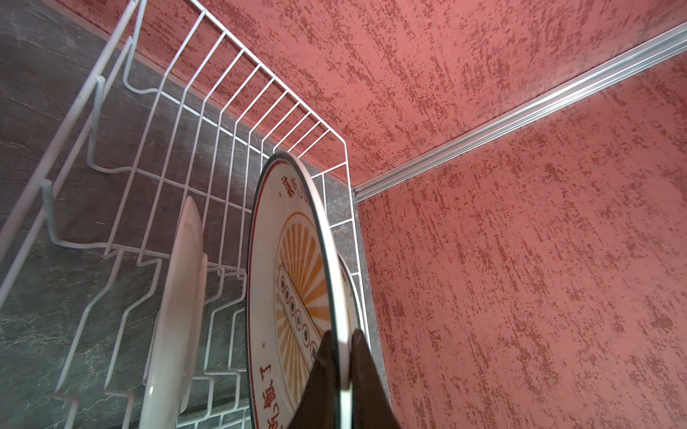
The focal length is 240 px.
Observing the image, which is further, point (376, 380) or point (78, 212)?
point (78, 212)

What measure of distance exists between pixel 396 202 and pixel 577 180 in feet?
1.278

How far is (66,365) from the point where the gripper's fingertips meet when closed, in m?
0.227

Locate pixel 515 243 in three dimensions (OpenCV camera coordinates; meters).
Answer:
(0.385, 0.068, 0.527)

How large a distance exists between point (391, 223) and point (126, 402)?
2.021ft

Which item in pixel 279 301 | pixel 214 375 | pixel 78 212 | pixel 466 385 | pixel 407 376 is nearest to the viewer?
pixel 279 301

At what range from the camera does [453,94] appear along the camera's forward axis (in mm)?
485

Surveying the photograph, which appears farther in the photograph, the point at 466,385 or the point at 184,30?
the point at 466,385

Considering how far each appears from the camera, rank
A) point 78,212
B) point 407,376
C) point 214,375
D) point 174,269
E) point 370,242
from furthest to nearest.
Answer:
point 370,242, point 407,376, point 214,375, point 78,212, point 174,269

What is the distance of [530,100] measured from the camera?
21.43 inches

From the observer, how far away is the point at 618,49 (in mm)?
461

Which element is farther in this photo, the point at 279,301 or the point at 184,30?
the point at 184,30

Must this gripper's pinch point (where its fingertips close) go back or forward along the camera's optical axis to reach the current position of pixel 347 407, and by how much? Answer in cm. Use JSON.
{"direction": "back", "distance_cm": 2.2}

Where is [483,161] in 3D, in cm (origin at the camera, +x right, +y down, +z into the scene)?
(36.0, -11.5, 60.4)

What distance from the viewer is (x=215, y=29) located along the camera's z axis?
318 millimetres

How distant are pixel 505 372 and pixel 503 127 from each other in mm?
502

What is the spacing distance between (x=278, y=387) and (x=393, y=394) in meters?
0.573

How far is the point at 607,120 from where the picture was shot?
1.595ft

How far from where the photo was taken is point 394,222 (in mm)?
706

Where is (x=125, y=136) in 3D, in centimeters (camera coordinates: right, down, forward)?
(-24.2, -7.8, 27.2)

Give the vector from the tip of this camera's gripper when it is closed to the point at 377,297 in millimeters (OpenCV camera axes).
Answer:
(106, 181, 589)

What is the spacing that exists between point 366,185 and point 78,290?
0.643 m

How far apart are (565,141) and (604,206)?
0.145 metres

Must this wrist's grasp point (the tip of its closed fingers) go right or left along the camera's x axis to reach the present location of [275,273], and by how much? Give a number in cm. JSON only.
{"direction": "left", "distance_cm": 5.0}

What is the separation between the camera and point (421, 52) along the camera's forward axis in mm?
391

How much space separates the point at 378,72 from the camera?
0.411 metres

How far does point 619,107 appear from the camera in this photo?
479mm
